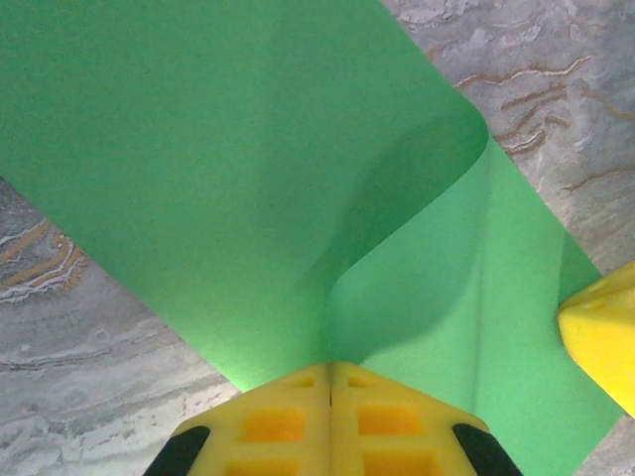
Prompt: does the camera sit more than 30 centimeters from point (460, 244)
Yes or no?
Response: no

Prompt: Looking from the camera, how much further away is point (604, 39) than point (151, 204) in centimeters? Round it.
Response: About 2 centimeters further away.

Prompt: Along the viewing direction, how far away is point (361, 266) in centimeters? Round it.
Response: That's 11 centimeters.

Prompt: how far away is point (204, 361) from the camera in this shot
In centimeters, please. Round it.
Response: Somewhere near 10 centimeters.

Prompt: How far back from the lens is point (107, 370) in centimeters? Round it.
Response: It's about 10 centimeters away.

Prompt: If I'm looking through this camera, how far away is point (316, 212) in centimeters? Round it.
Response: Maybe 10 centimeters.

Prompt: Distance, point (316, 212) to point (107, 370) in centimeters? Round it.
Response: Estimated: 7 centimeters.

